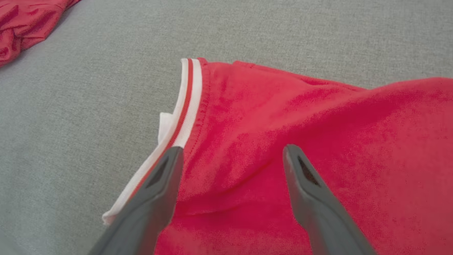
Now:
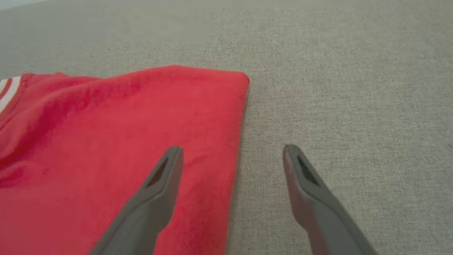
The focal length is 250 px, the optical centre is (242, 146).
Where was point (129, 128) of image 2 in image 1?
[368, 141]
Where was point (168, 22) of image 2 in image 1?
[385, 1]
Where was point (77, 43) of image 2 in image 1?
[270, 11]
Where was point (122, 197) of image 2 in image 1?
[369, 233]
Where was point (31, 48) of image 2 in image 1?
[216, 8]
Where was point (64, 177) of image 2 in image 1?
[288, 183]
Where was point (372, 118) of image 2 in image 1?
out of view
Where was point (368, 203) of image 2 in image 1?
out of view
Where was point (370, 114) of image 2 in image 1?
out of view
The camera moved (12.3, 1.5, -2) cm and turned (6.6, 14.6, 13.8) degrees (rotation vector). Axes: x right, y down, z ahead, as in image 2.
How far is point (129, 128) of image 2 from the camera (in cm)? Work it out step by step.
Same point in image 1: (368, 141)
Lens distortion: small
With the camera's turn undone = (368, 141) rotated by (-6.6, -14.6, -13.8) degrees = (295, 149)
Shift in x = 295 - 129 = 166 px
Pixels from centre = 295 - 242 = 53 px
Depth = (focal length * move right - pixels from centre * move ahead) / shift = (250 * 12.3 - 53 * (-2)) / 166 = (3075 - (-106)) / 166 = 3181 / 166 = 19.2 cm
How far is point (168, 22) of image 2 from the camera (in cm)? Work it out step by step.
Same point in image 1: (385, 1)
Lens distortion: small
With the camera's turn undone = (385, 1) rotated by (-6.6, -14.6, -13.8) degrees = (276, 29)
Shift in x = 276 - 168 = 108 px
Pixels from centre = 276 - 242 = 34 px
Depth = (focal length * move right - pixels from centre * move ahead) / shift = (250 * 12.3 - 34 * (-2)) / 108 = (3075 - (-68)) / 108 = 3143 / 108 = 29.1 cm
